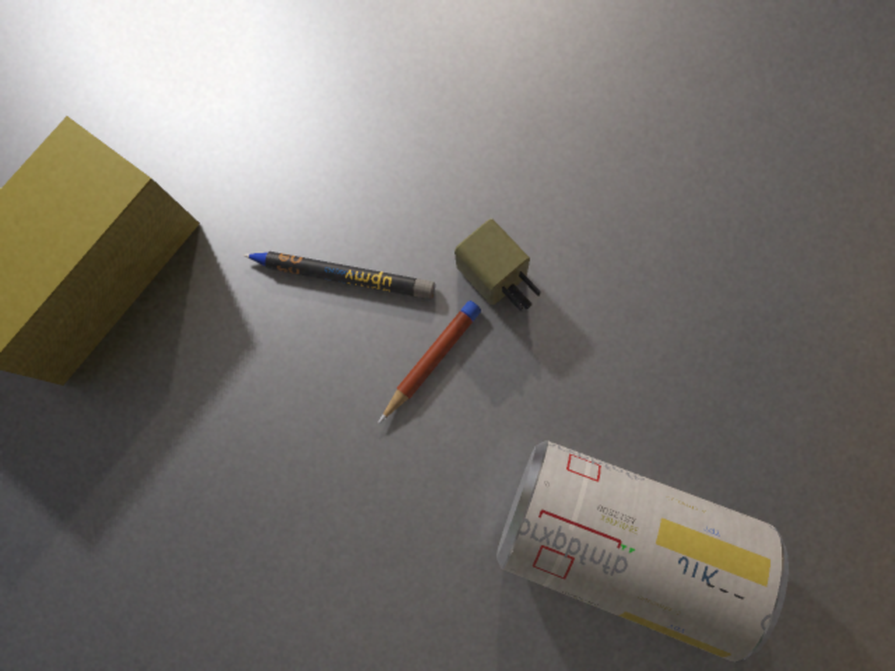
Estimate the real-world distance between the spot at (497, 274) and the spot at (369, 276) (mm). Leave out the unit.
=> 77
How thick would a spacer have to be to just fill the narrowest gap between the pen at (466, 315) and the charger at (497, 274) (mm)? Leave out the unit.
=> 6
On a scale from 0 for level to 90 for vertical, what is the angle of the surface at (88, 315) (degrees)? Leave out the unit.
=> 90
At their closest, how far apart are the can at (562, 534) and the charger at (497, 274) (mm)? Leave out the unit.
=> 72
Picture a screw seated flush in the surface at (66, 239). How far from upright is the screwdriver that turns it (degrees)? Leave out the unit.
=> 0
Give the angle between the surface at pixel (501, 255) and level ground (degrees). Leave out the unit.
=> 0
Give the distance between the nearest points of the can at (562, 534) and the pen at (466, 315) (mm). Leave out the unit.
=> 72
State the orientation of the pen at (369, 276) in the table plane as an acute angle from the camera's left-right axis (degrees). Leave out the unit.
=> 12
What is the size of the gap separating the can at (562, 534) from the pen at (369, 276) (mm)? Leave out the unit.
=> 104
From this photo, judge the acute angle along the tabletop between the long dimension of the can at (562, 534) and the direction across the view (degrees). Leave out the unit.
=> 21
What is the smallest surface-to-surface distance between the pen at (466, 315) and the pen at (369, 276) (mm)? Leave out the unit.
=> 17
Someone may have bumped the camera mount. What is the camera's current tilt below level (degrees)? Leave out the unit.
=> 77
